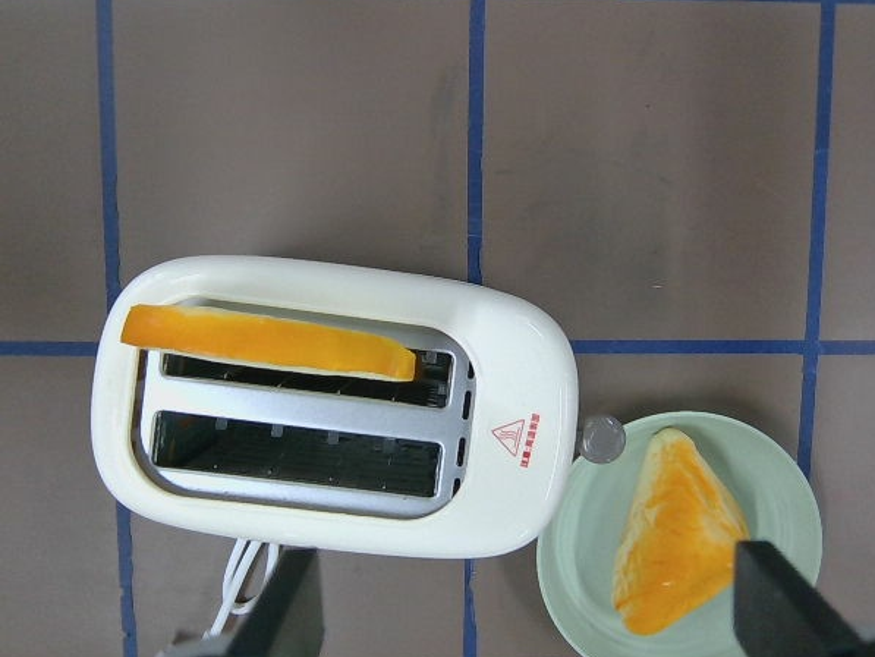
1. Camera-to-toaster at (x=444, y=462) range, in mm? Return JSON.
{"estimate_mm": 312}
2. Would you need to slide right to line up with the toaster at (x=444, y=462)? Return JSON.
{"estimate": false}
